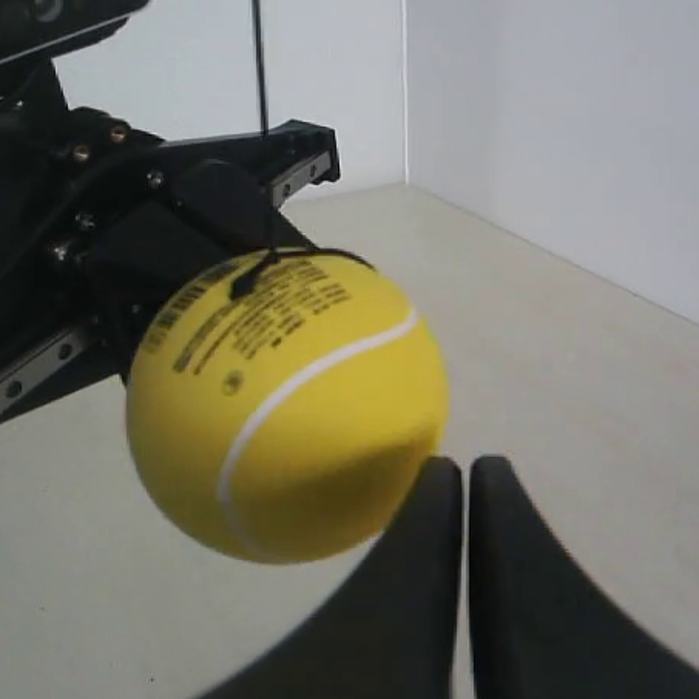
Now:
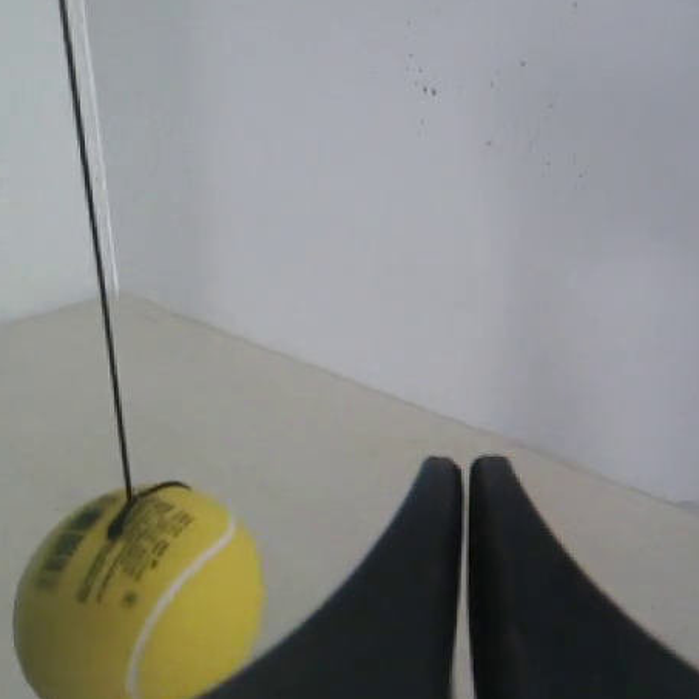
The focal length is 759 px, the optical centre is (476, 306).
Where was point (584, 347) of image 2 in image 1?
out of view
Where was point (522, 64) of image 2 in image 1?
out of view
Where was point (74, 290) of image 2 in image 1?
[370, 177]
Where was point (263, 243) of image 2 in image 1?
[552, 136]
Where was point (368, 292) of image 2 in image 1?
[662, 197]
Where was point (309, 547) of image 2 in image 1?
[571, 461]
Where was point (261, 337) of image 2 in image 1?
[538, 239]
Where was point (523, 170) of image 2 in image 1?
out of view
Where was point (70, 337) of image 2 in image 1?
[361, 219]
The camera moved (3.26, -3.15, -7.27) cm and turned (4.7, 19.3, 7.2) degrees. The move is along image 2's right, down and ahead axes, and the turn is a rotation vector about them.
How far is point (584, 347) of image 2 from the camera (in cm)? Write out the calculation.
Match in image 1: out of view, so can't triangulate
Depth ≈ 65.5 cm
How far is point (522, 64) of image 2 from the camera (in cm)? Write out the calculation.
Match in image 1: out of view, so can't triangulate
Depth ≈ 60.8 cm
